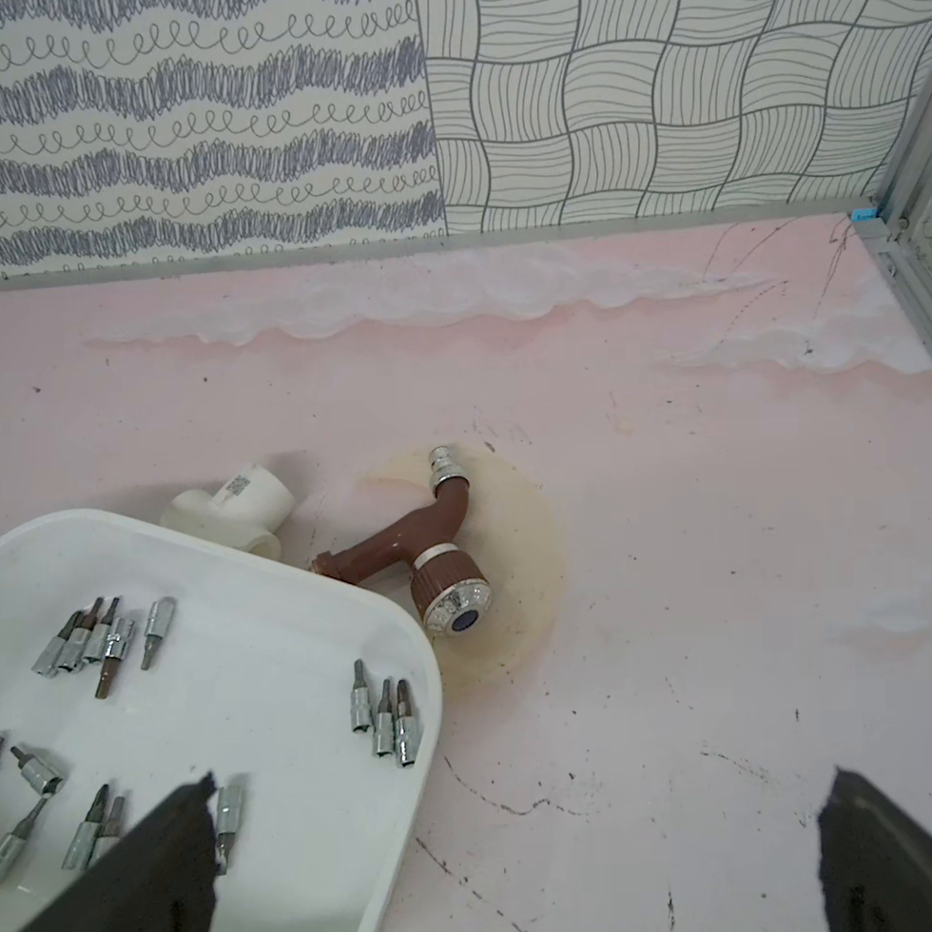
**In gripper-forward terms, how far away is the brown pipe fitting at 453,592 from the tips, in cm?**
19.4

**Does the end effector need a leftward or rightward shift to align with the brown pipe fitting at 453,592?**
left

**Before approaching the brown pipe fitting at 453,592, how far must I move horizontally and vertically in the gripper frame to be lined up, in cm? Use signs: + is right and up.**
(-3.1, -11.6)

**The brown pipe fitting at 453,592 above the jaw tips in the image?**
yes

